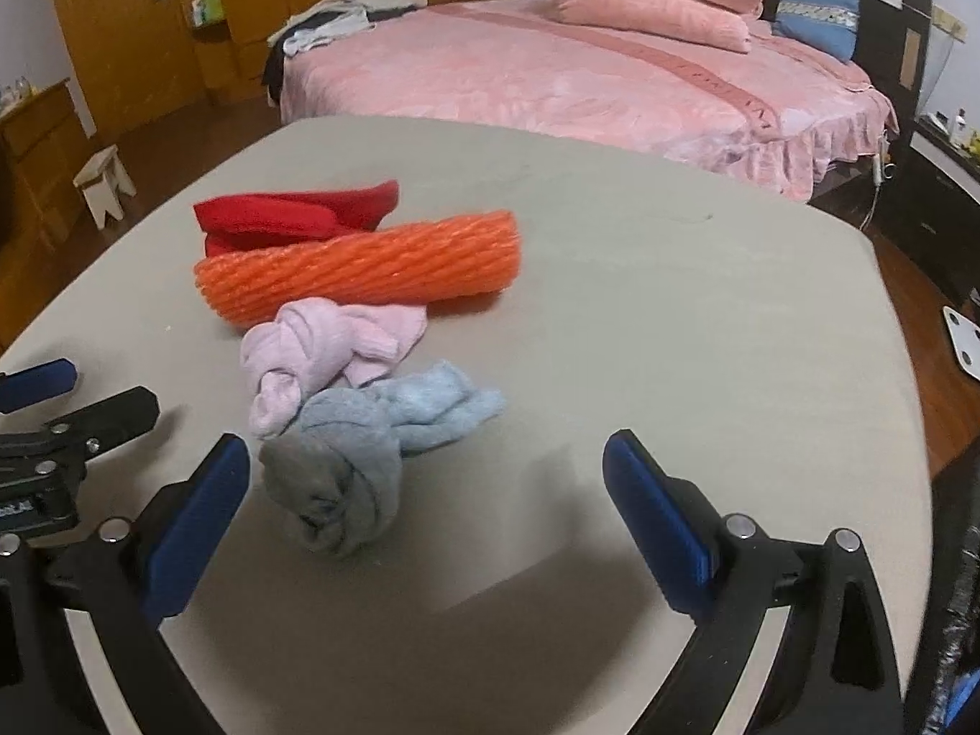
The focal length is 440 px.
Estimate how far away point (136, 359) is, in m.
0.206
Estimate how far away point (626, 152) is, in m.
0.309
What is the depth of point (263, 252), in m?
0.163
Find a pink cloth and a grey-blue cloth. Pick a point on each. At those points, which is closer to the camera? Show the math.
Pink cloth: at (318, 352), depth ≈ 15.8 cm
Grey-blue cloth: at (340, 480), depth ≈ 11.5 cm
Depths: 11.5 < 15.8
Answer: grey-blue cloth
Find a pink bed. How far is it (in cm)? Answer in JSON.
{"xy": [570, 78], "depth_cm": 61.3}
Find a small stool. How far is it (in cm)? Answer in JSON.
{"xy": [106, 181], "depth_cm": 144.9}
